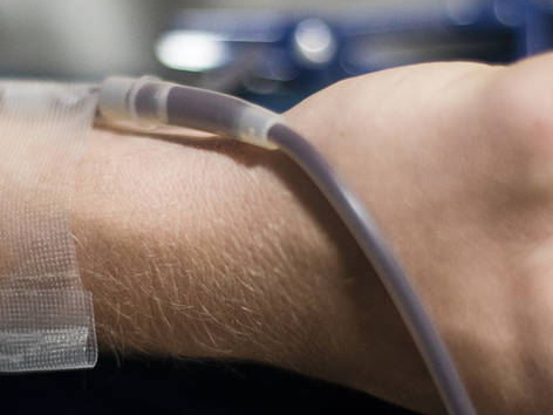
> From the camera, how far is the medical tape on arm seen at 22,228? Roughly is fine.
Roughly 28cm
